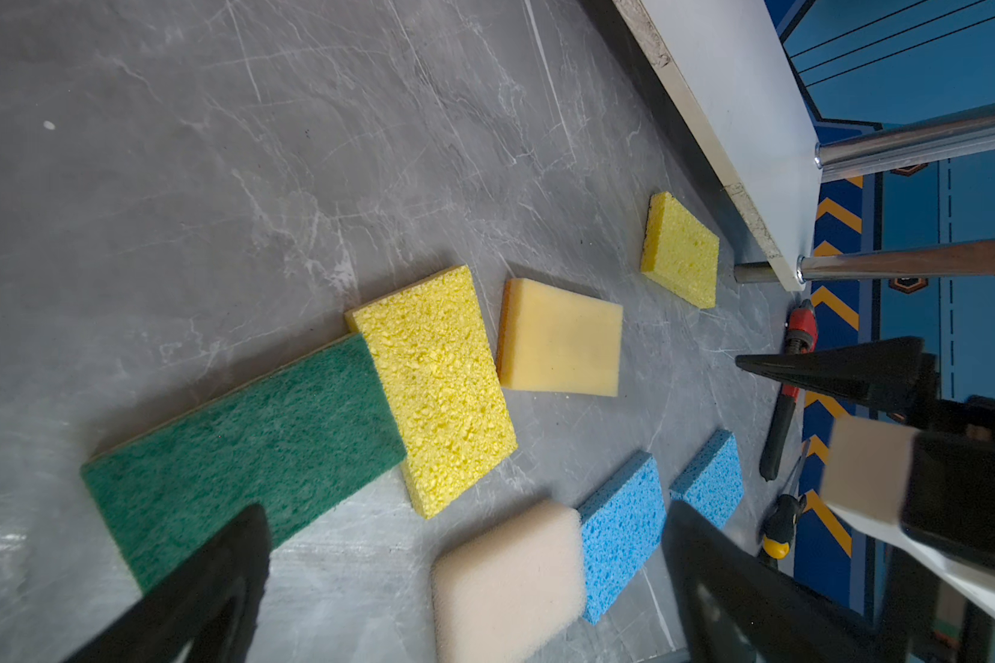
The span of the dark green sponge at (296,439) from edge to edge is 7 centimeters.
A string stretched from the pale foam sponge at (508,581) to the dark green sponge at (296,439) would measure 16 centimeters.
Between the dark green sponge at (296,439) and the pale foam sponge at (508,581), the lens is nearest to the dark green sponge.
